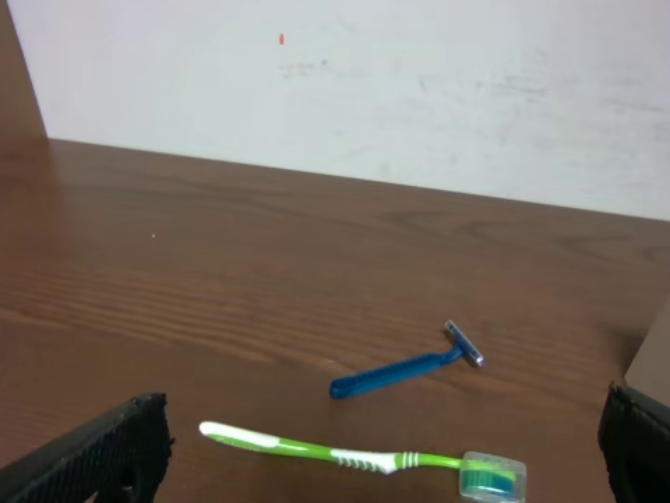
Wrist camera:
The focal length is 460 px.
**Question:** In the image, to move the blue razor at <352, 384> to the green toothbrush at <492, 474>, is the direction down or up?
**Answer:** Down.

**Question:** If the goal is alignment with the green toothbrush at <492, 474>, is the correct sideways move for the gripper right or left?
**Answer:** Right.

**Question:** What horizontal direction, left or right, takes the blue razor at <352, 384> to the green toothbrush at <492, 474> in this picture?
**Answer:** Right.

